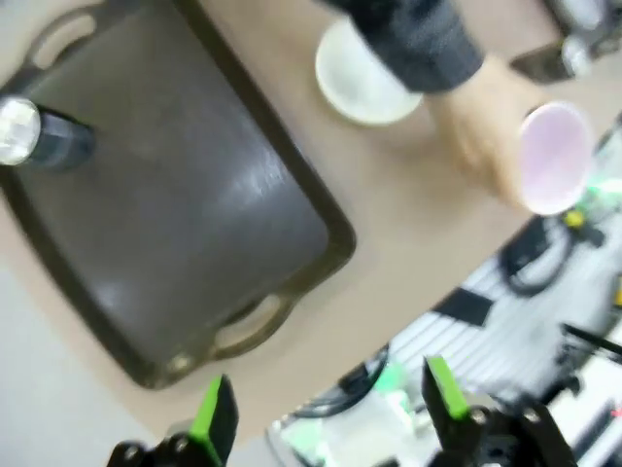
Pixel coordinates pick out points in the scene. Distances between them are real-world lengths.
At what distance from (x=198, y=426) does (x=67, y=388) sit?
38.0cm

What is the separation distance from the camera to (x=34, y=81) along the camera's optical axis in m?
0.275

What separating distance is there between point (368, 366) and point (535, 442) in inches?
19.59

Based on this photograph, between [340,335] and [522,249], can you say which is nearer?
[340,335]

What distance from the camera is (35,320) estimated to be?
31.6 centimetres

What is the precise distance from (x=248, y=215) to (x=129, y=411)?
28.0 centimetres

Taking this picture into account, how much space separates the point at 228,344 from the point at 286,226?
0.450 feet

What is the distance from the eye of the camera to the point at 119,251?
325 mm

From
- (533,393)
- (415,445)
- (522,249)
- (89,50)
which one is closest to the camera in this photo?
(89,50)

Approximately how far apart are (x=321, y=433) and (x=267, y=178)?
42.6 cm

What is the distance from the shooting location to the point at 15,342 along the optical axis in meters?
0.313

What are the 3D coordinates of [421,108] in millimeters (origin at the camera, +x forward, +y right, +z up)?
(370, 126, 149)

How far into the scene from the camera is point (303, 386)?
0.388 m

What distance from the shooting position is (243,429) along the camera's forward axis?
15.03 inches

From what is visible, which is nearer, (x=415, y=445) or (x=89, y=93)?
(x=89, y=93)

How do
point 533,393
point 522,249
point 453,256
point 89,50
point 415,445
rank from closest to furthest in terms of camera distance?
point 89,50, point 453,256, point 415,445, point 522,249, point 533,393

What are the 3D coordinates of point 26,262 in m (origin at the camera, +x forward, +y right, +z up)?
(0.306, -0.320, -0.026)

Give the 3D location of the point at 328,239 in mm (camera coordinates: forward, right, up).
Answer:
(366, 18, -1)

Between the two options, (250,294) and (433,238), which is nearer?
(250,294)

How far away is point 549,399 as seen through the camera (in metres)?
0.654

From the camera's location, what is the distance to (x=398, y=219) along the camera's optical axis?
1.251 ft

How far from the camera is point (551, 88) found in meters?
0.406

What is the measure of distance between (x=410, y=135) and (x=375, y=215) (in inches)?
3.90
